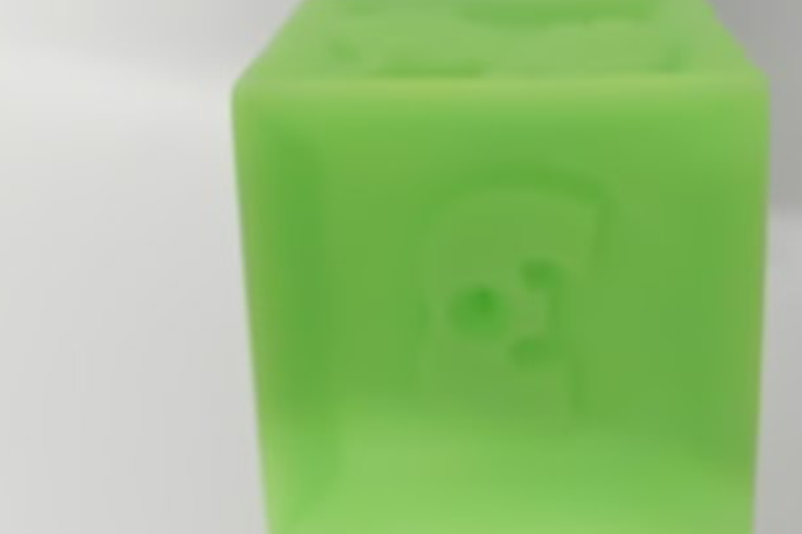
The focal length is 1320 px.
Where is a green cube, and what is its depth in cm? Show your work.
Pixel: (501, 181)
Endpoints: (246, 272), (760, 267)
Size in the image = √((760 - 246)² + (272 - 267)²) = 514 px
Real size ≈ 5.4 cm
Distance from the camera = focal length · real size / size in the image = 1320 · 5.4 / 514 = 13.9 cm
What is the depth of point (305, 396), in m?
0.144
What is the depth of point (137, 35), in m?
0.238
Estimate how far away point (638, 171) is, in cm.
13.7
